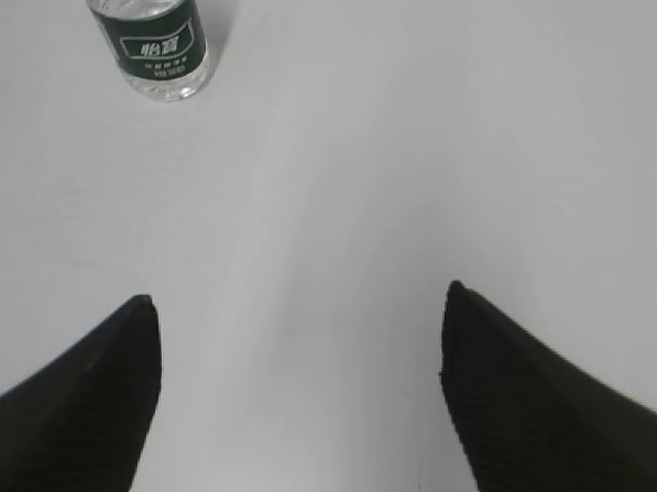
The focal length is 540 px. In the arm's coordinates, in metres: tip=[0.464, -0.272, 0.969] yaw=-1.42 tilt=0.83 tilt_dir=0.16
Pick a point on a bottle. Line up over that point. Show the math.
Bottle: pixel (153, 36)
Where the gripper would land: (299, 390)
Offset right in the image ≈ -0.083 m
Offset up in the image ≈ 0.191 m
Image right, in the arm's axes = (cos(yaw), sin(yaw)) = (cos(-1.42), sin(-1.42)) = (0.150, -0.989)
Image up, in the arm's axes = (-sin(yaw), cos(yaw)) = (0.989, 0.150)
Move = offset right * image right + offset up * image up = -0.083 * (0.150, -0.989) + 0.191 * (0.989, 0.150) = (0.176, 0.111) m
New position = tip + move = (0.464, -0.272) + (0.176, 0.111) = (0.640, -0.161) m
Distance to move = sqrt(0.176^2 + 0.111^2) = 0.208 m
Lined up already (within 0.02 m)? 0.208 >= 0.02, so no
